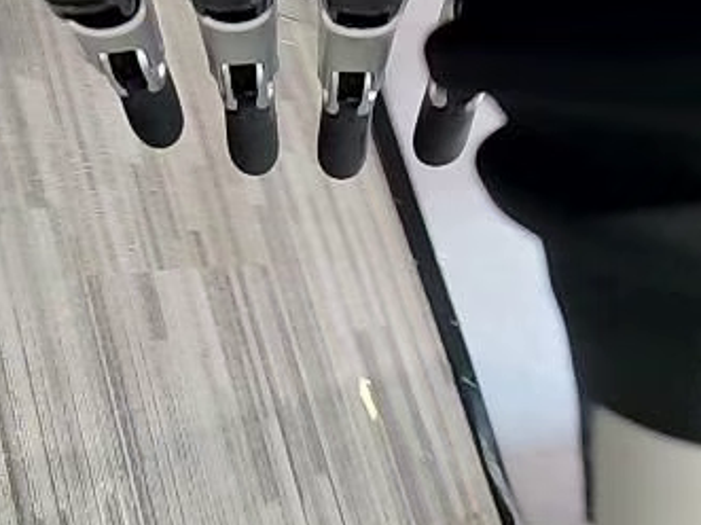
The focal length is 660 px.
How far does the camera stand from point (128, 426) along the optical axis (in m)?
0.695

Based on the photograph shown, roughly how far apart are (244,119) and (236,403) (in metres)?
0.674

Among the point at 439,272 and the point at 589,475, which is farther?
the point at 439,272

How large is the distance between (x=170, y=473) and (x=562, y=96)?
731 millimetres

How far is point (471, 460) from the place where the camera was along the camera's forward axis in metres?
1.107

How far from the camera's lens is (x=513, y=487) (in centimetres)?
109.7

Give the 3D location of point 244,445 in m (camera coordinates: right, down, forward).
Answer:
(-0.129, 0.224, 0.799)

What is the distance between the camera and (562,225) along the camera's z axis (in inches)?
2.73

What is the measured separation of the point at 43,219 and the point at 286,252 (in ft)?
1.145

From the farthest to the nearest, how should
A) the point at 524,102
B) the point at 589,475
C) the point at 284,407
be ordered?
the point at 284,407
the point at 589,475
the point at 524,102

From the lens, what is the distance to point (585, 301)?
0.240ft

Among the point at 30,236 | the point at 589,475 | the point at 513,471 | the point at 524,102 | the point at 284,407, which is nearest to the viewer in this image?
the point at 524,102

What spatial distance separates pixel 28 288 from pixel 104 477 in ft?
0.679

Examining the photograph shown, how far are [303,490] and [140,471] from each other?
23.6cm

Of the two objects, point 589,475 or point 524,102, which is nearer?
point 524,102

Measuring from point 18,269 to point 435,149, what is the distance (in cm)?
60.4

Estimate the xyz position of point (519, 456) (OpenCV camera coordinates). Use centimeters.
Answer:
(27.4, 31.6, 109.6)

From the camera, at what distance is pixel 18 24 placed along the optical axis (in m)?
0.744

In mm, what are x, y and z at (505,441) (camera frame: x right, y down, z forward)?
(253, 297, 1111)

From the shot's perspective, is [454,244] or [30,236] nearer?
[30,236]

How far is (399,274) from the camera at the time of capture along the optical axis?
1.116m

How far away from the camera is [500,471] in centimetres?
111.4

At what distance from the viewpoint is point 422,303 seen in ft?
3.726
